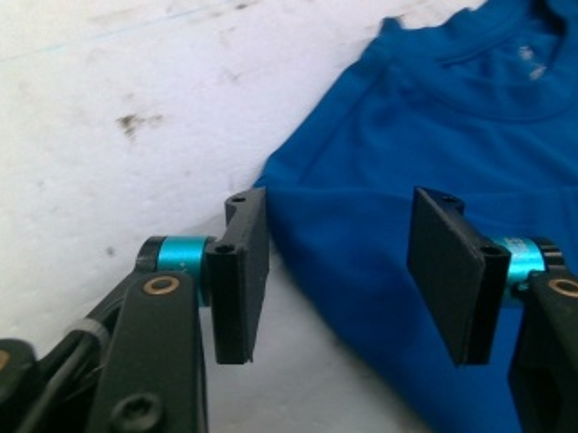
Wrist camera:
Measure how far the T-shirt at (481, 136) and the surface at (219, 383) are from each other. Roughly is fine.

133 mm

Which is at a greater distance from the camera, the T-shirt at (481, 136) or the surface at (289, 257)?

The T-shirt at (481, 136)

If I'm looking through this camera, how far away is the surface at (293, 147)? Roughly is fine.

132 mm

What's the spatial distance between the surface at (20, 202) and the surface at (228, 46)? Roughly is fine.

91 mm

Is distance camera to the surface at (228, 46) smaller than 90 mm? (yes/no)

No

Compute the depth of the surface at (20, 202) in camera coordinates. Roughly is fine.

109 mm

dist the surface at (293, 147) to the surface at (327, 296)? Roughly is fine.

51 mm

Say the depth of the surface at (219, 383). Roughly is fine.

98 mm

